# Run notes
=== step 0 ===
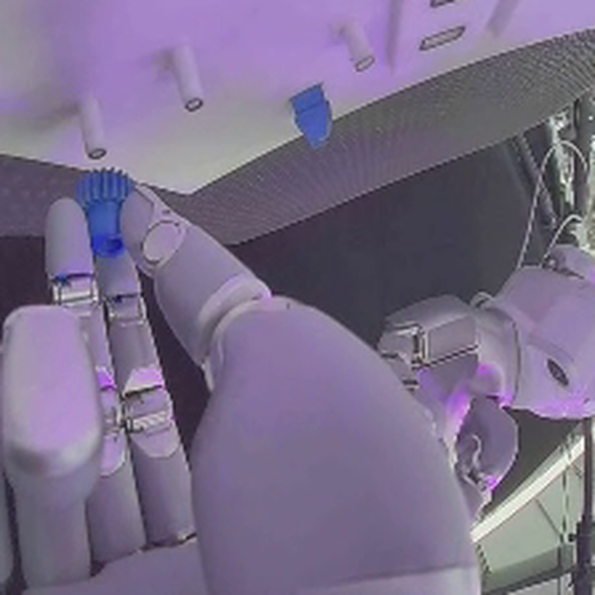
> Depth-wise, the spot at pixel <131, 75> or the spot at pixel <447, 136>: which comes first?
spot at pixel <131, 75>
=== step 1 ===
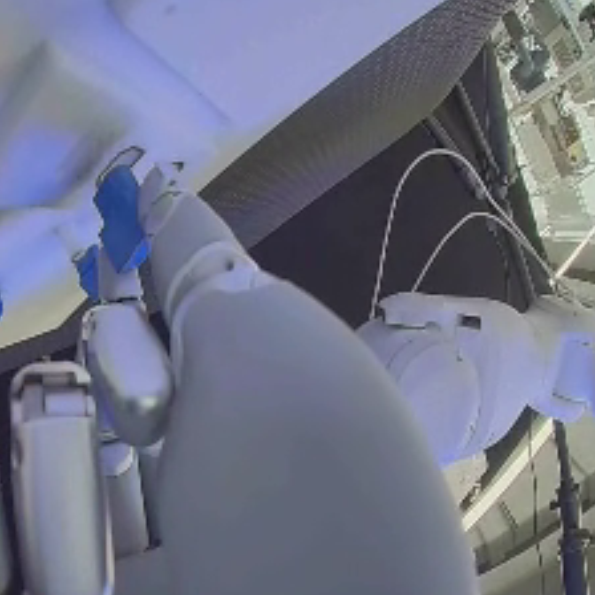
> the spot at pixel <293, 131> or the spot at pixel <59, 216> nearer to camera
spot at pixel <59, 216>
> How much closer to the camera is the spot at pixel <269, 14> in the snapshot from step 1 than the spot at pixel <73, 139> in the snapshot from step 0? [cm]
2.5
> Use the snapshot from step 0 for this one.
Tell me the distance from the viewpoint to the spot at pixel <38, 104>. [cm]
10.4
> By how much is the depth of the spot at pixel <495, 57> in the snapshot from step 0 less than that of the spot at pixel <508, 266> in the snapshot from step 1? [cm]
47.3
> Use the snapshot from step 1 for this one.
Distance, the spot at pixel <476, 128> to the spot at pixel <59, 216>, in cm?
74.3
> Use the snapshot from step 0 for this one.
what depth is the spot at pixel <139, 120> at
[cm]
15.3
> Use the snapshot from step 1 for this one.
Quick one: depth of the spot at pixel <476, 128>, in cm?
66.4
